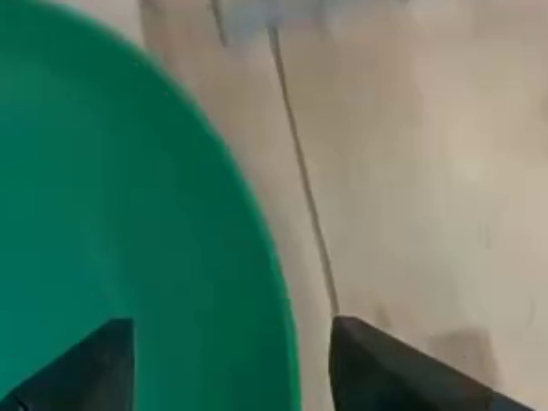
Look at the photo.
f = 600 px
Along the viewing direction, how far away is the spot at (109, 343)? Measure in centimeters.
Looks like 8.8 centimeters.
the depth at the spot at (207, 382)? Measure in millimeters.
I'd estimate 173 millimeters.
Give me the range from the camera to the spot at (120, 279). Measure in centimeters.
18.7 centimeters from the camera.
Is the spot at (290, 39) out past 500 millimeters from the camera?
nope
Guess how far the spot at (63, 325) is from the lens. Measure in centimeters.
About 18.7 centimeters from the camera.
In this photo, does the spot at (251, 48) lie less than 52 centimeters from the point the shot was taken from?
yep
